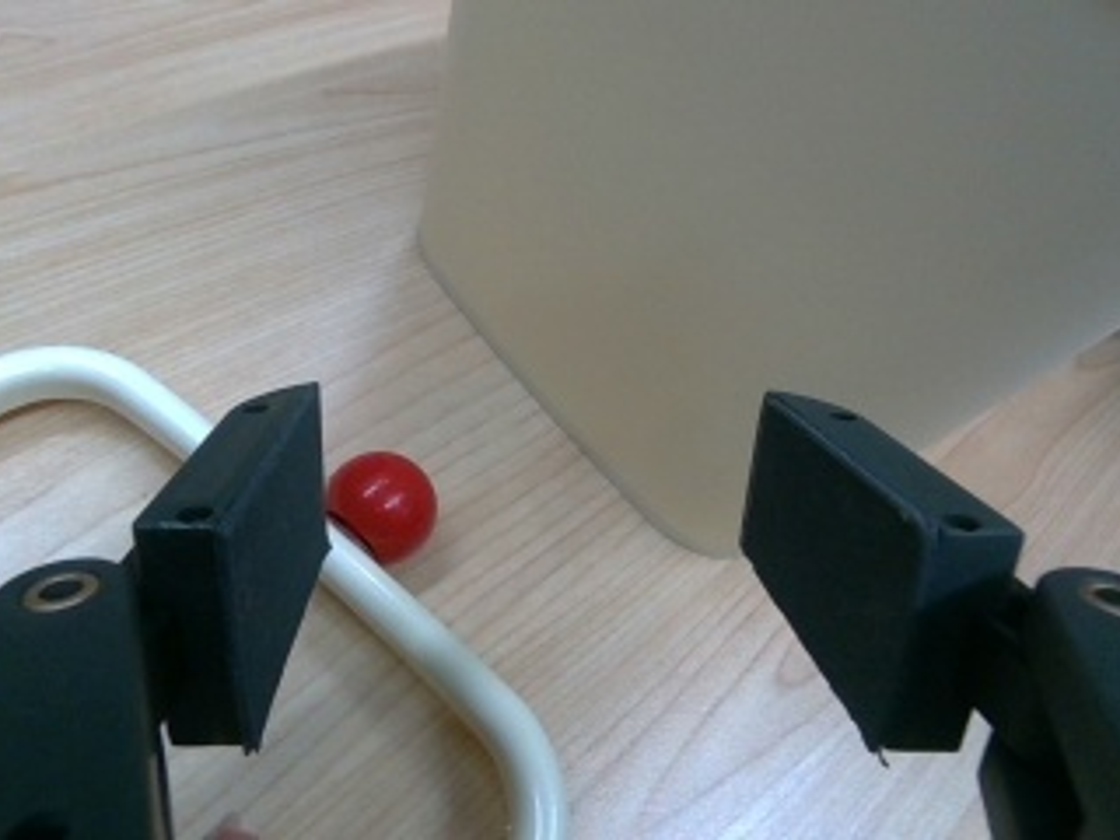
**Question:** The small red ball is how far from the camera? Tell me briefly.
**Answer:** The small red ball sits about 160 mm away.

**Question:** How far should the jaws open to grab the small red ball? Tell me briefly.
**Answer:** The small red ball: about 23 mm.

